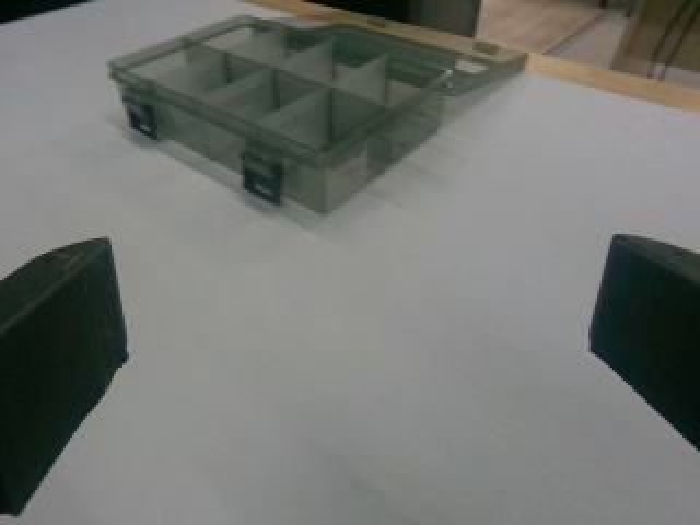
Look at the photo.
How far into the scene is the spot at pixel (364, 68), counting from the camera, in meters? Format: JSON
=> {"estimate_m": 0.309}
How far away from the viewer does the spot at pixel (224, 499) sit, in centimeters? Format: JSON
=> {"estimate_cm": 15.4}
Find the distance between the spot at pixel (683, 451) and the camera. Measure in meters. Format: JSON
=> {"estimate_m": 0.171}
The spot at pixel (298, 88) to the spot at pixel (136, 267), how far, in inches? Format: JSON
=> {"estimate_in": 6.1}
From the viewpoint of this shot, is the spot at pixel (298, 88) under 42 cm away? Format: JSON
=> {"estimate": true}
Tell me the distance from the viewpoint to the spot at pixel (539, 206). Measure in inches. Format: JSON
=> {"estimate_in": 10.7}
